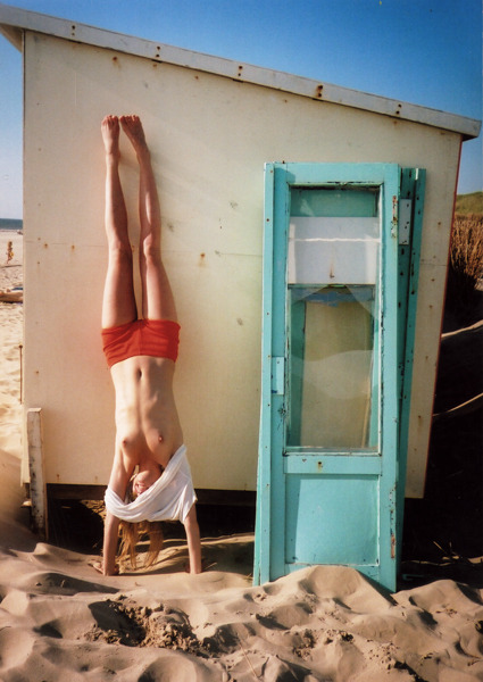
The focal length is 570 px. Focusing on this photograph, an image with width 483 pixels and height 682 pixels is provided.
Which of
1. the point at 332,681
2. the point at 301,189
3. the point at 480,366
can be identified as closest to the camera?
the point at 332,681

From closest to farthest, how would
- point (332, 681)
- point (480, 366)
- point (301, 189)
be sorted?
point (332, 681), point (301, 189), point (480, 366)

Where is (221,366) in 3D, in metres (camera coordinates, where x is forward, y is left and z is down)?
(3.86, 0.14, 0.17)

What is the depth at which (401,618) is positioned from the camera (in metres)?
2.89

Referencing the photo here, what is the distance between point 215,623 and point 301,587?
2.05 ft

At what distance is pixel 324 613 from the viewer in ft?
9.57

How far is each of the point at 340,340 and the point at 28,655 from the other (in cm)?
238

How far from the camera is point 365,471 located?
3.35 meters

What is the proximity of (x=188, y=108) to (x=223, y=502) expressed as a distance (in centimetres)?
269

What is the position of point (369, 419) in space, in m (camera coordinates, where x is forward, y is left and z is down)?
(3.53, -0.80, 0.49)

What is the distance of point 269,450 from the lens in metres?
3.35

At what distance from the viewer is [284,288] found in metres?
3.38

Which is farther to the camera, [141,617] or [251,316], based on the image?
[251,316]

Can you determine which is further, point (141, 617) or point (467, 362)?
point (467, 362)

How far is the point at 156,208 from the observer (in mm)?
3631

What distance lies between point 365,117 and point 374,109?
75 mm

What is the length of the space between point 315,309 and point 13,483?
2.73 metres

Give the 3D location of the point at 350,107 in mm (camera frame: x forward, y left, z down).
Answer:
(3561, -685, -1467)

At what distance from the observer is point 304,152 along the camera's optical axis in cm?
362

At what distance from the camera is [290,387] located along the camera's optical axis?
140 inches

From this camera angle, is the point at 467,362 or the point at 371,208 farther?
the point at 467,362

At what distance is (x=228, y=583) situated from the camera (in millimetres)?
3439

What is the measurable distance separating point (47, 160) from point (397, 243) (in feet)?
7.54
